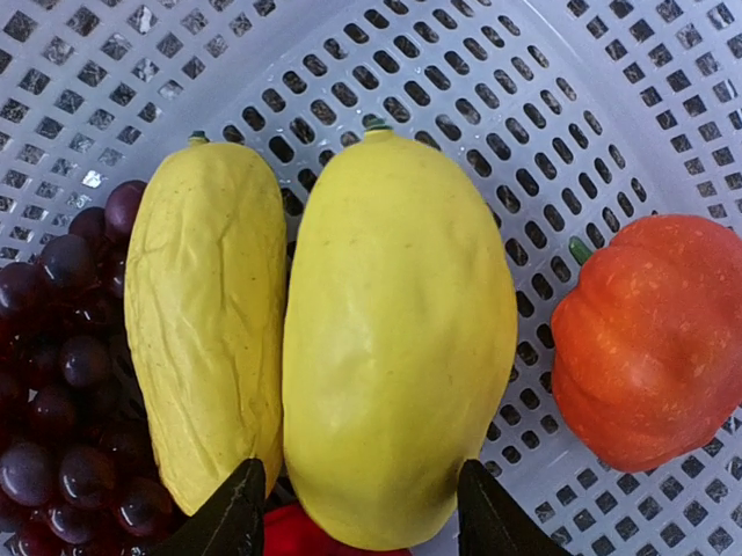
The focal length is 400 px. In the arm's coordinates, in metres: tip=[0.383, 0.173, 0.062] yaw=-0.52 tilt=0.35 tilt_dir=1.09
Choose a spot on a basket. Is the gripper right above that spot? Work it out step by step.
Basket: pixel (588, 115)
Spot straight below the gripper: (361, 480)
Gap right in the image ≈ 0.084 m
Gap up in the image ≈ 0.108 m
Image right, in the arm's axes = (cos(yaw), sin(yaw)) = (cos(-0.52), sin(-0.52)) = (0.868, -0.497)
Image up, in the arm's axes = (-sin(yaw), cos(yaw)) = (0.497, 0.868)
Move = gap right × image right + gap up × image up = 0.084 × (0.868, -0.497) + 0.108 × (0.497, 0.868) = (0.127, 0.052) m
New position = tip + move = (0.383, 0.173) + (0.127, 0.052) = (0.510, 0.225) m
Distance to move = √(0.127² + 0.052²) = 0.137 m
Lined up (within 0.02 m)? 0.137 ≥ 0.02, so no
